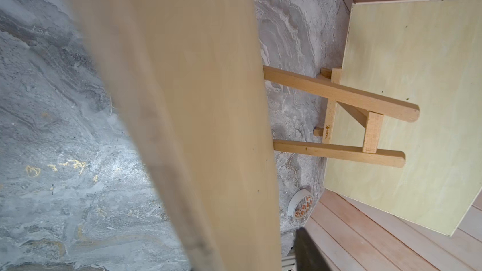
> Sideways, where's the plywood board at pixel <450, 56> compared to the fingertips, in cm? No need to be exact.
right by 31 centimetres
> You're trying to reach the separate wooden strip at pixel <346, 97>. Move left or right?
right
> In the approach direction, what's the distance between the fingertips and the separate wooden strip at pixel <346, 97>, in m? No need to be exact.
around 0.15 metres
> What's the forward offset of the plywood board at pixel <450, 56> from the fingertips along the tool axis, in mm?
around 272 millimetres
